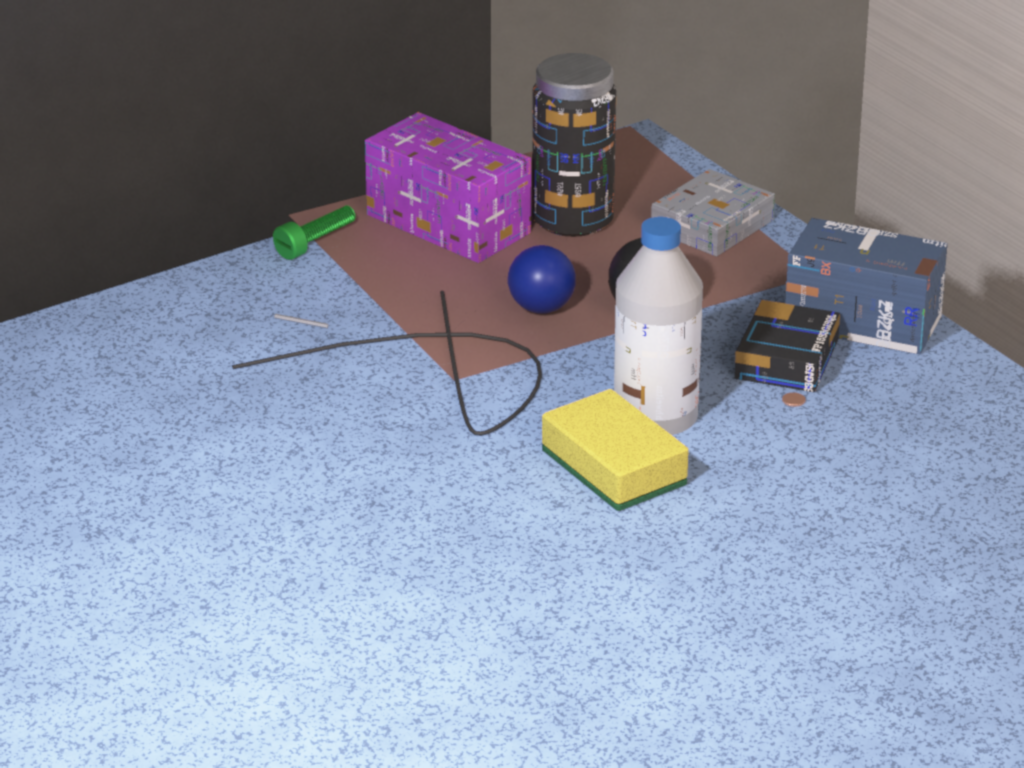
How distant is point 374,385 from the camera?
251.5 cm

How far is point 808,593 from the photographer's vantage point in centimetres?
227.7

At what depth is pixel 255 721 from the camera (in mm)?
2151

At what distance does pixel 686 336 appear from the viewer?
2411 mm

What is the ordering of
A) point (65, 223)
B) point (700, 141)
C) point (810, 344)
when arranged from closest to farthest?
point (810, 344) < point (65, 223) < point (700, 141)

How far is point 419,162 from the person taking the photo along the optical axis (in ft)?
8.776

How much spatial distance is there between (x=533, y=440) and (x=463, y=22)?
77.1 cm

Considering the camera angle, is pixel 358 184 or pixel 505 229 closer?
pixel 505 229

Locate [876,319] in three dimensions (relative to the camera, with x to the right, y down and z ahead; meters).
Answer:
(0.297, -0.053, 2.553)

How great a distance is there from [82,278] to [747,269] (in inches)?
26.98

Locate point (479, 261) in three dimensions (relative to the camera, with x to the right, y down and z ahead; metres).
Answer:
(-0.028, -0.105, 2.678)

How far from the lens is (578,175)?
8.788 feet

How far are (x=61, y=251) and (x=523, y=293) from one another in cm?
57.6

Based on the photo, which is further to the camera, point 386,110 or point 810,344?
point 386,110

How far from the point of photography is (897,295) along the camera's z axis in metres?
2.534

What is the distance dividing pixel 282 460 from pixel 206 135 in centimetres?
64.7

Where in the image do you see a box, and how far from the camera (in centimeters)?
(716, 211), 270.0 centimeters

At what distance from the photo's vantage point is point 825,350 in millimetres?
2520
